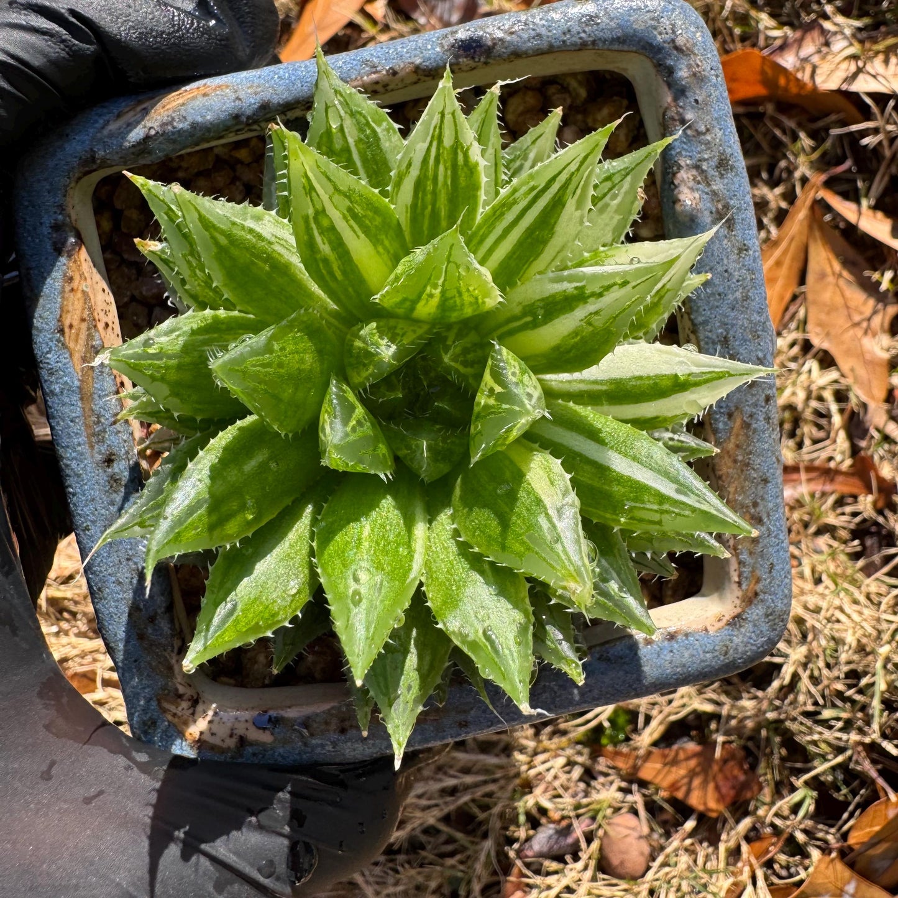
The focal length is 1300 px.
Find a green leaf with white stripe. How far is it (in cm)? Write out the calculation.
Position in the image: (651, 384)
Edges: (543, 389), (771, 370)
Size in the image = √((771 - 543)² + (389 - 370)²) = 229 px
Physical size ≈ 2.9 cm
Depth = focal length · physical size / size in the image = 1300 · 2.9 / 229 = 16.5 cm
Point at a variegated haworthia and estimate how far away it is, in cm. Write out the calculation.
Position in the image: (424, 397)
Edges: (322, 58), (483, 693)
Size in the image = √((483 - 322)² + (693 - 58)²) = 655 px
Physical size ≈ 8.0 cm
Depth = focal length · physical size / size in the image = 1300 · 8.0 / 655 = 15.9 cm
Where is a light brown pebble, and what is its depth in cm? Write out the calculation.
Position in the image: (624, 847)
Edges: (621, 813), (626, 878)
Size in the image = √((626 - 621)² + (878 - 813)²) = 65 px
Physical size ≈ 1.3 cm
Depth = focal length · physical size / size in the image = 1300 · 1.3 / 65 = 26.0 cm
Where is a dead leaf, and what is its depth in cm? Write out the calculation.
Position in the image: (691, 773)
Edges: (601, 754), (760, 786)
Size in the image = √((760 - 601)² + (786 - 754)²) = 162 px
Physical size ≈ 3.2 cm
Depth = focal length · physical size / size in the image = 1300 · 3.2 / 162 = 25.7 cm
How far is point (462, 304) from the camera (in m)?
0.153
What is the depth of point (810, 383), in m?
0.260
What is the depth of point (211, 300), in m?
0.167
